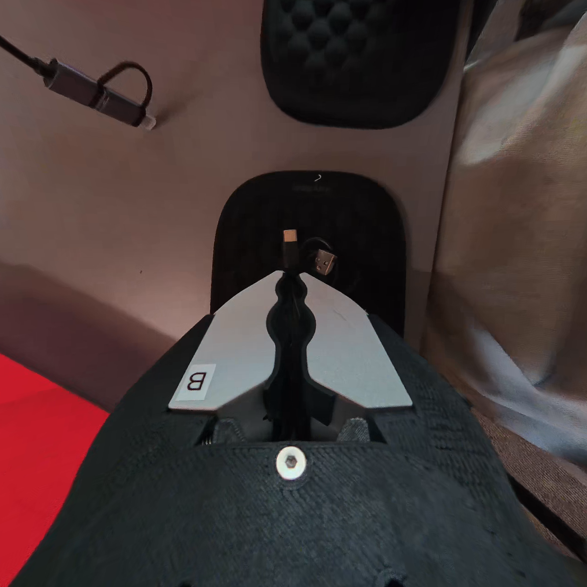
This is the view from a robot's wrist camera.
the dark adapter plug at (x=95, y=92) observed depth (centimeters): 14.5
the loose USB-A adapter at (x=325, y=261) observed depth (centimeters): 14.8
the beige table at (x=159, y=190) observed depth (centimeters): 18.3
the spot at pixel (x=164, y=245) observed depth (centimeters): 18.2
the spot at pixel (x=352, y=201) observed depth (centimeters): 15.4
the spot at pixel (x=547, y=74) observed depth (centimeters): 15.5
